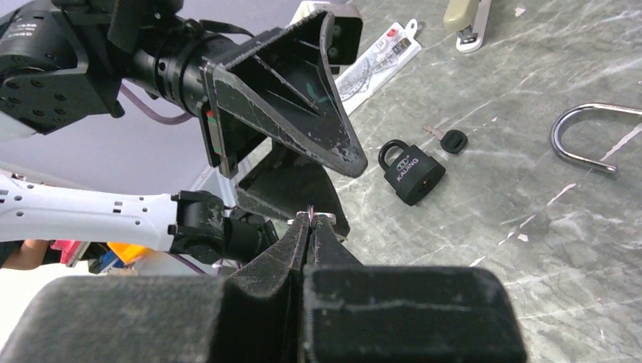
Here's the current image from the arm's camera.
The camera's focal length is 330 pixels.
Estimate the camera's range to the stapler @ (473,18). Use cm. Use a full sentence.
The stapler @ (473,18) sits 37.0 cm from the camera.
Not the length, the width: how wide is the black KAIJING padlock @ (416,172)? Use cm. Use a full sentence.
Edge to edge, the black KAIJING padlock @ (416,172) spans 5.1 cm.
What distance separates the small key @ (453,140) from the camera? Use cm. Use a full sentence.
From where the picture was taken, the small key @ (453,140) is about 36.7 cm away.
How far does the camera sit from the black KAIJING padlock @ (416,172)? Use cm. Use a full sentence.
The black KAIJING padlock @ (416,172) has a depth from the camera of 35.8 cm.
